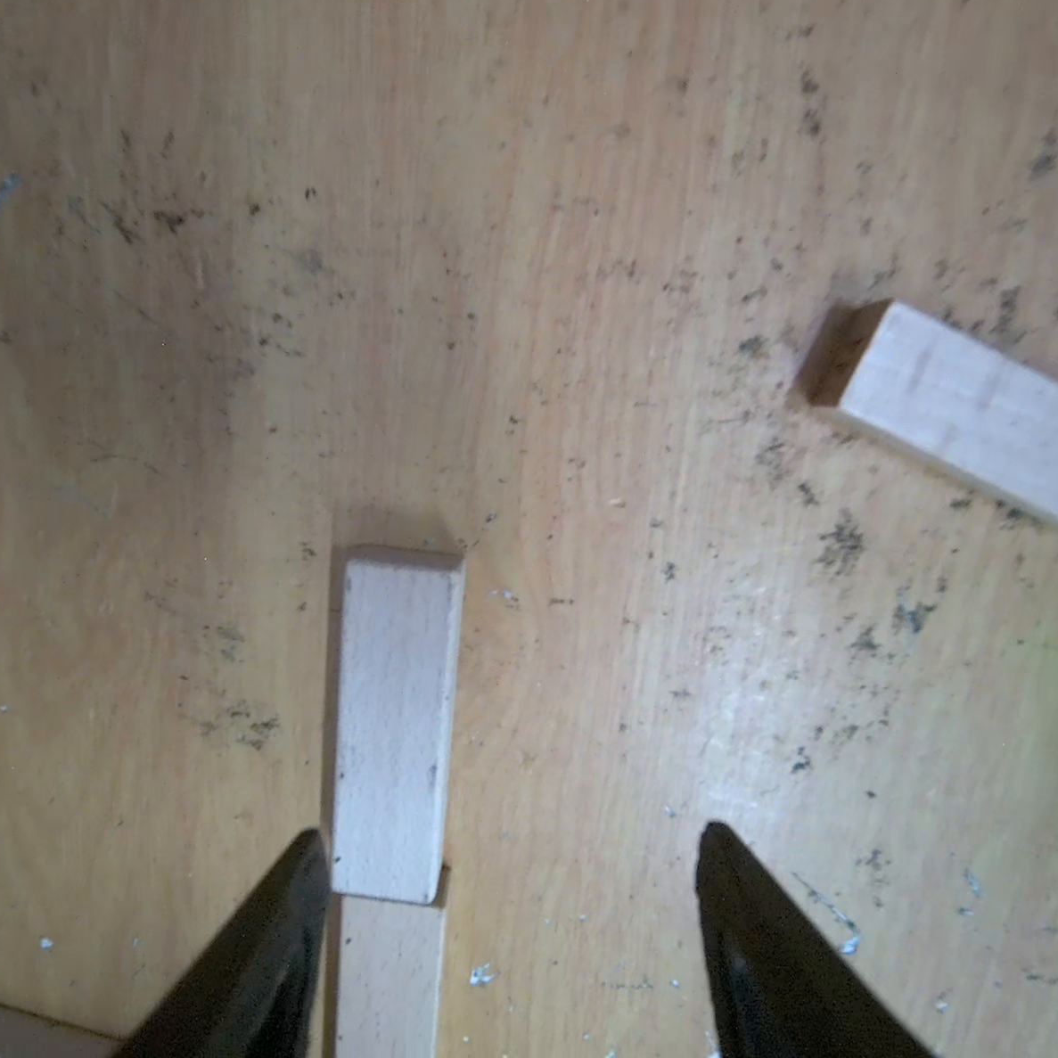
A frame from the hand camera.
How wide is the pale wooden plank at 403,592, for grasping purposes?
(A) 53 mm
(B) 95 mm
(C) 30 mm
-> C
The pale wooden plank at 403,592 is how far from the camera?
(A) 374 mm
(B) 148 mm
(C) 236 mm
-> B
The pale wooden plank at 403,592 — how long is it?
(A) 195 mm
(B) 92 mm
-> B
